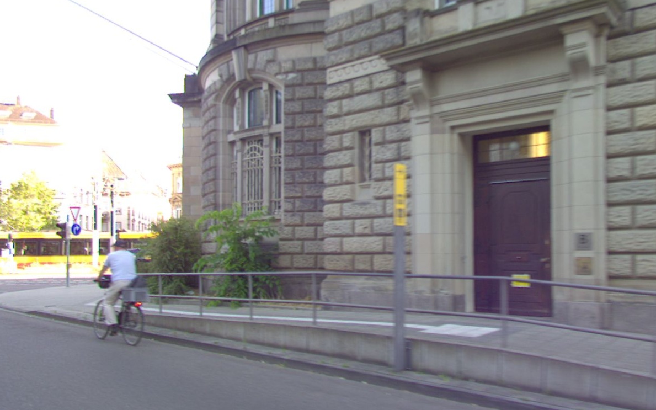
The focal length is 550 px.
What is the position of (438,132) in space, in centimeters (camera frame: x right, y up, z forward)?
(195, 123, 965)

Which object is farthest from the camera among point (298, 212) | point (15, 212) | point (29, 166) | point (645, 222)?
point (29, 166)

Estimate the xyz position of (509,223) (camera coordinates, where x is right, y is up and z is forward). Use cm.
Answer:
(322, -31, 953)

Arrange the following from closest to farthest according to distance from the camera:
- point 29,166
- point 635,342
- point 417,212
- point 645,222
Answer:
point 635,342, point 645,222, point 417,212, point 29,166

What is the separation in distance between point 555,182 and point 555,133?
2.74 ft

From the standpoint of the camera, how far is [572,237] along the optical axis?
800 centimetres

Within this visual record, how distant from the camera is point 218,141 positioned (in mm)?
15952

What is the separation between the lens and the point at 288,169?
14.0 metres

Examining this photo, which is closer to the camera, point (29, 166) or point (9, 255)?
point (9, 255)

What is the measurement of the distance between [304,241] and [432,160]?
502 cm

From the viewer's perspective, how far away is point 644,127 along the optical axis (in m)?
7.60

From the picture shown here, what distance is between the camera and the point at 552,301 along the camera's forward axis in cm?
897

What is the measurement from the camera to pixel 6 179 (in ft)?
225

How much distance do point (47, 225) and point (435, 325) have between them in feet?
211

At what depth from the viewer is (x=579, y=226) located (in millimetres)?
7908

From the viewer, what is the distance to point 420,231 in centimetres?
971

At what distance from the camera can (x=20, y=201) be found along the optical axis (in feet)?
202

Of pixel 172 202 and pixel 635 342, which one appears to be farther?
pixel 172 202

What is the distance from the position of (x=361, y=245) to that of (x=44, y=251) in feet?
158

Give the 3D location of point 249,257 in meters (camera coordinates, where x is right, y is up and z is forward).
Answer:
(-1.90, -1.26, 13.55)

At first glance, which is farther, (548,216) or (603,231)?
(548,216)

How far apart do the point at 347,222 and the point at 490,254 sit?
290 cm

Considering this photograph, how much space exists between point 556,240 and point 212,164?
10359mm
